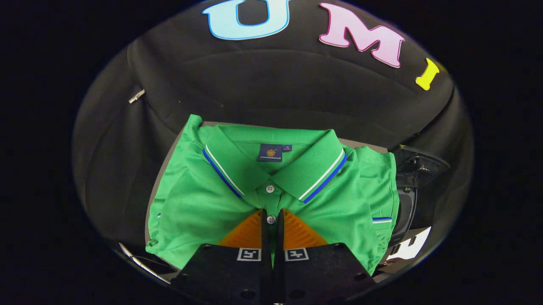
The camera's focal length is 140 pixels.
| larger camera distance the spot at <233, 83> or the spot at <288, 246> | the spot at <233, 83> |
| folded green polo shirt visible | yep |
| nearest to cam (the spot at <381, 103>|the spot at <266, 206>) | the spot at <266, 206> |
